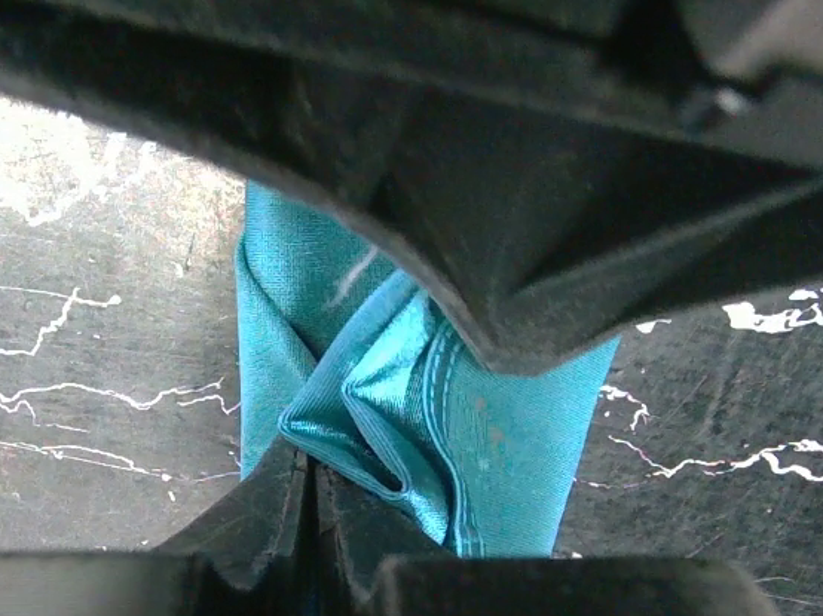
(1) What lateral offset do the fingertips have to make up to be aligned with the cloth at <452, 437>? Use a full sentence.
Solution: The side-to-side move that centers the gripper on the cloth at <452, 437> is 2.7 centimeters to the right.
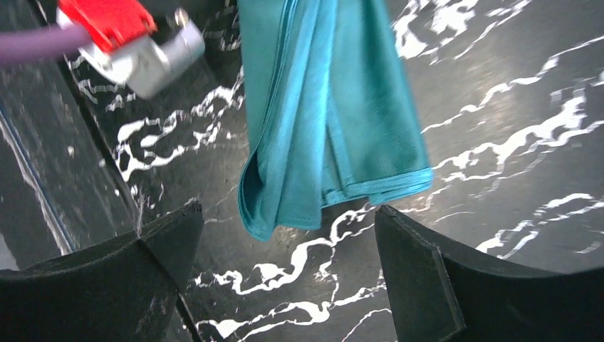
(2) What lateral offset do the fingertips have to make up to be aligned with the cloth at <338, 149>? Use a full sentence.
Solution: The side-to-side move that centers the gripper on the cloth at <338, 149> is 3.4 centimeters to the right.
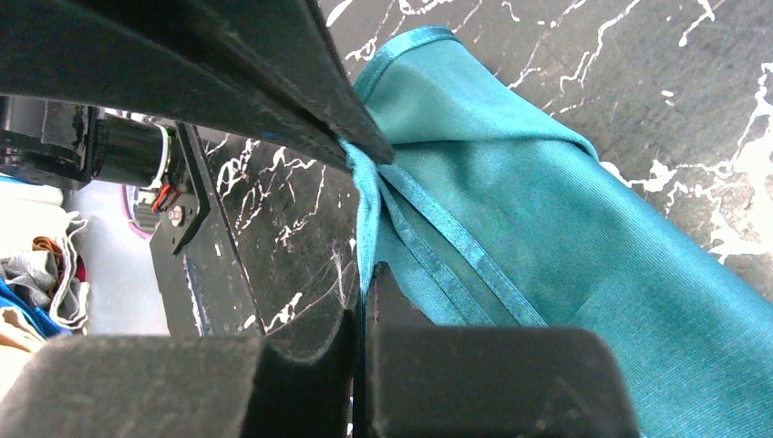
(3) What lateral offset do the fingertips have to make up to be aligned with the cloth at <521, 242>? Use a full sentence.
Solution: The side-to-side move that centers the gripper on the cloth at <521, 242> is 6.1 centimeters to the right.
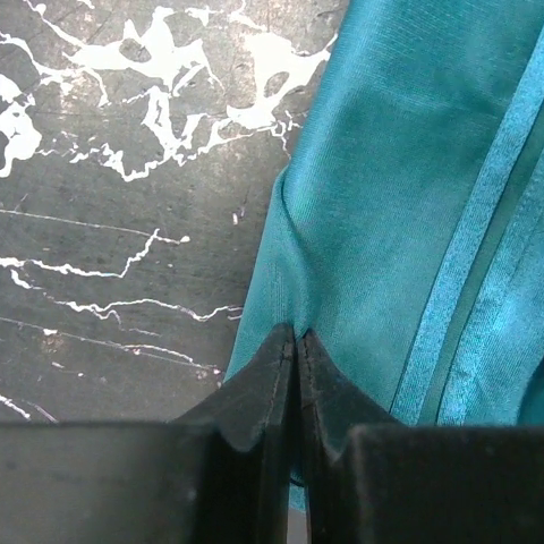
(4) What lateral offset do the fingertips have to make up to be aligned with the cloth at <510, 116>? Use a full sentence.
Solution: The side-to-side move that centers the gripper on the cloth at <510, 116> is 6.2 centimeters to the right.
